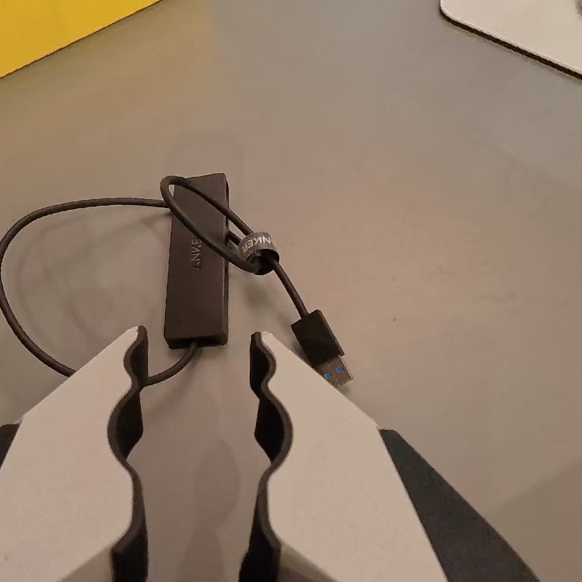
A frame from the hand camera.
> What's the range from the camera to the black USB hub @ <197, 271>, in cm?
24.6 cm
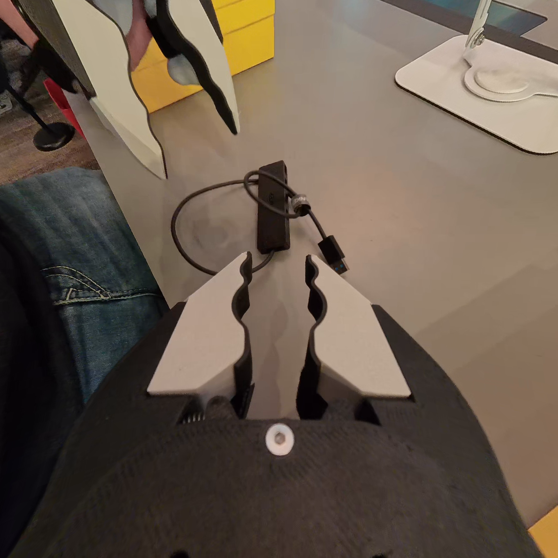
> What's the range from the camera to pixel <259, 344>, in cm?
20.2 cm
